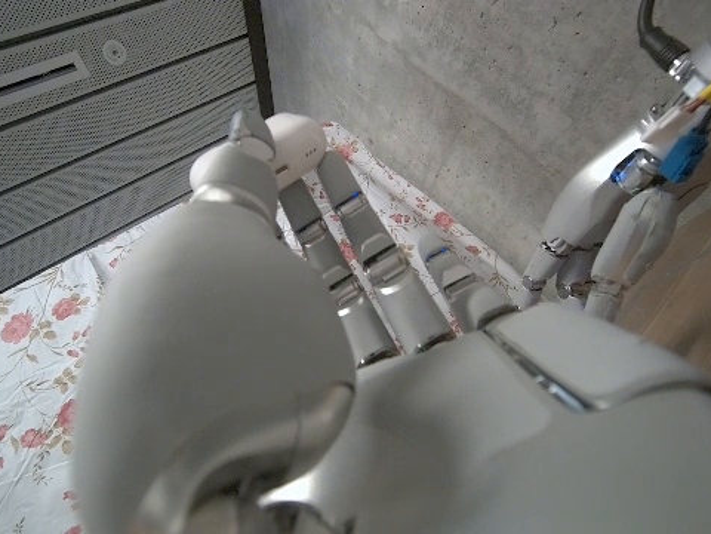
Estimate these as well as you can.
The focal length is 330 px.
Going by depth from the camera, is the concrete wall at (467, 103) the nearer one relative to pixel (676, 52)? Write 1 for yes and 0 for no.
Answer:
0
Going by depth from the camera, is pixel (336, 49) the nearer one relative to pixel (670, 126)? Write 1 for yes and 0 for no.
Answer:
0
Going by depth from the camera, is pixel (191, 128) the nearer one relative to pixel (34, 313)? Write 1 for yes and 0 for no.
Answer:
0
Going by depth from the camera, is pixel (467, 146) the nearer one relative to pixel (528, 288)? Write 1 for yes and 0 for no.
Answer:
0
